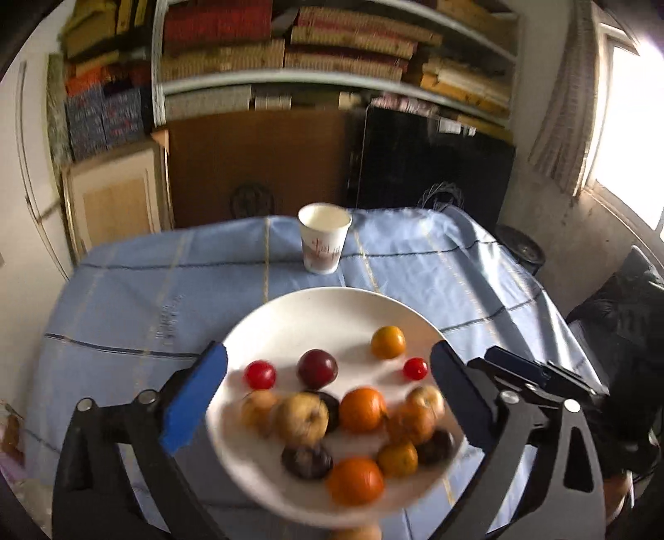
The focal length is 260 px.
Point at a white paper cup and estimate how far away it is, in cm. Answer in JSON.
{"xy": [323, 239], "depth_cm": 33.4}
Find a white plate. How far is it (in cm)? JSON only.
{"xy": [290, 320], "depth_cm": 28.8}
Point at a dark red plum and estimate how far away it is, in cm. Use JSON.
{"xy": [317, 368], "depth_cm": 22.4}
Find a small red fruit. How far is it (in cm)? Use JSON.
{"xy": [260, 375], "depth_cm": 21.9}
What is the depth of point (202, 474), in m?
0.160
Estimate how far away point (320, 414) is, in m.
0.174
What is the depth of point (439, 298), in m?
0.363
